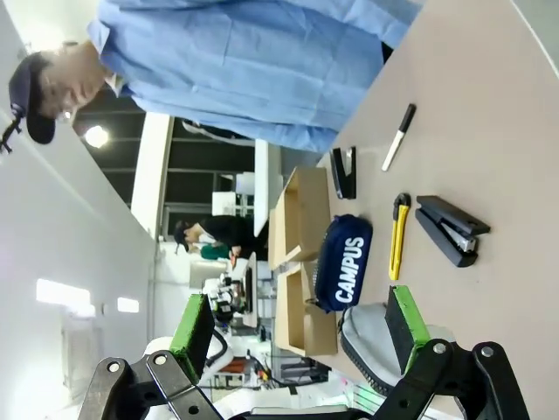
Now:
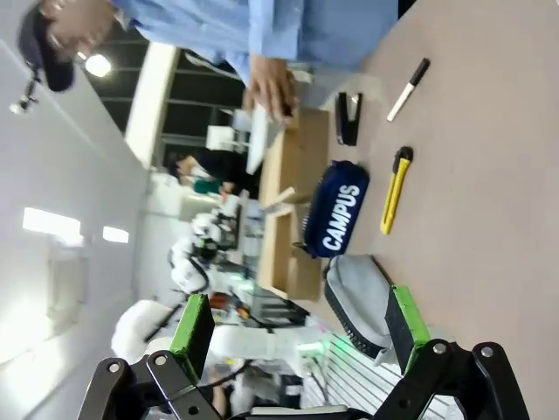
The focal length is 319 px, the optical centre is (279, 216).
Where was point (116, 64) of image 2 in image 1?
[114, 134]
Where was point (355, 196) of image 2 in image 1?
[361, 247]
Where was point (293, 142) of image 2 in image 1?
[295, 200]
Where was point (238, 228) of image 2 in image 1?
[251, 291]
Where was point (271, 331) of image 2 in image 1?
[293, 390]
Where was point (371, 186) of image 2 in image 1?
[375, 237]
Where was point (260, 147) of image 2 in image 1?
[264, 209]
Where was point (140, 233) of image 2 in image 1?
[151, 302]
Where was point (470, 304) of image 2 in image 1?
[482, 335]
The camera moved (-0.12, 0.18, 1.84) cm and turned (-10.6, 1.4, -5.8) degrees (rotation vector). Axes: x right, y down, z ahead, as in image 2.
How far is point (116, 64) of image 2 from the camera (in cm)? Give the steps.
Same point in image 1: (114, 134)
Lens distortion: too large to triangulate
Depth ≈ 507.7 cm
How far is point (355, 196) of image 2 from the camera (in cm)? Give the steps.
Same point in image 1: (361, 247)
Lens distortion: small
With the camera's turn undone = (361, 247) rotated by (10.6, -1.4, 5.8) degrees = (352, 196)
Shift in x = 352 - 355 = -3 px, too small to triangulate
Depth ≈ 60.7 cm
